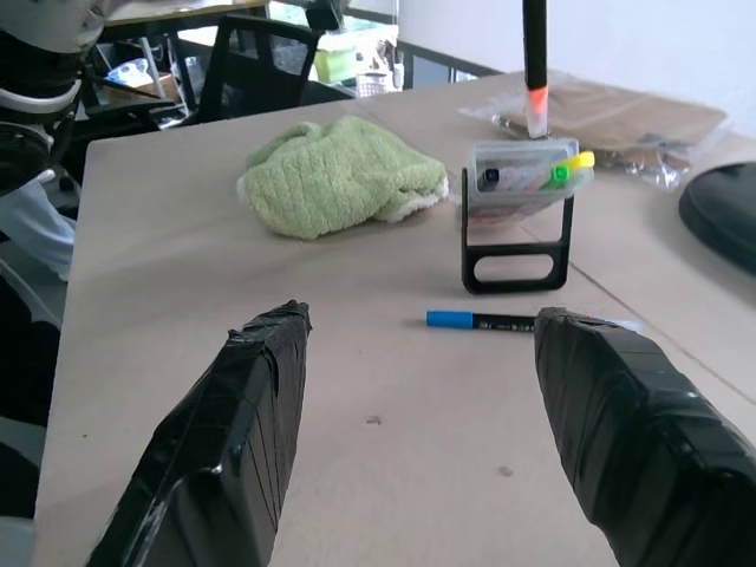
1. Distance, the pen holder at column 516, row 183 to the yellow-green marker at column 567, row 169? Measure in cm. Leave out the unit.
3.0
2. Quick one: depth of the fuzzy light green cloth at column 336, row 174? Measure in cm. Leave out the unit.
39.9
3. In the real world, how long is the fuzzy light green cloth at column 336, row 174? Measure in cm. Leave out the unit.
18.3
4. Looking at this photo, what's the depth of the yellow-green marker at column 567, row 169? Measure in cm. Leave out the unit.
27.5
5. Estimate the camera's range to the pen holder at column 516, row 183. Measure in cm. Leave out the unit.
28.9
